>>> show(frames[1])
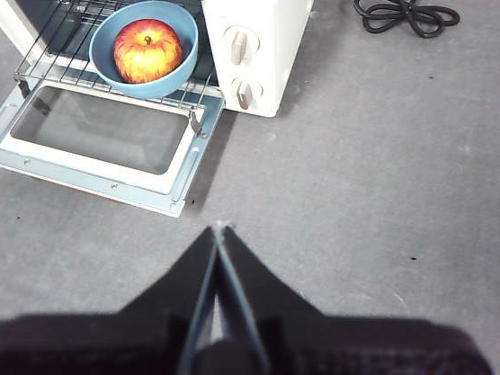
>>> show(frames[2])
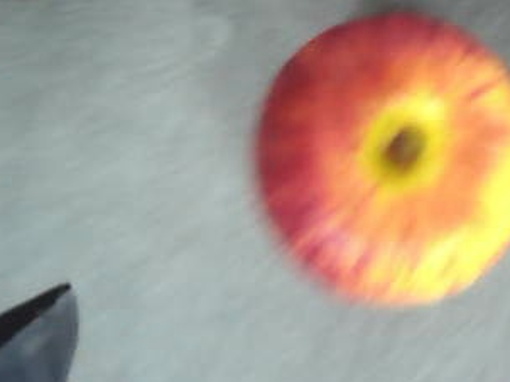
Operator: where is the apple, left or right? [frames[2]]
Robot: right
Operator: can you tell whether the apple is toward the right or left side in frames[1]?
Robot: left
